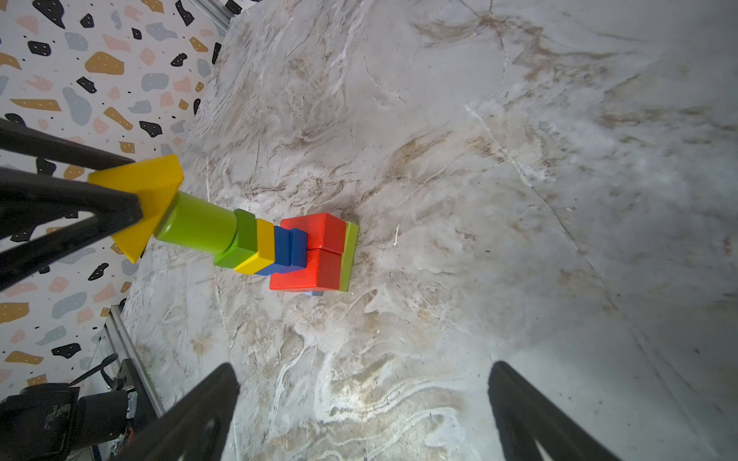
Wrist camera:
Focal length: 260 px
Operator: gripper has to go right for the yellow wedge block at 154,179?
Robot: no
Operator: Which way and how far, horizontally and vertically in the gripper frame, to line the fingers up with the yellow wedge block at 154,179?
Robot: left: 11 cm, then up: 5 cm
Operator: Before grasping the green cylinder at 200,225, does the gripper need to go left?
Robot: yes
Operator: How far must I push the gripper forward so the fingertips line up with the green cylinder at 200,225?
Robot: 8 cm
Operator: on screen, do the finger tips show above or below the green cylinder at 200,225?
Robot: below
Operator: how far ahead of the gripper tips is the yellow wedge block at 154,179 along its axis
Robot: 7 cm
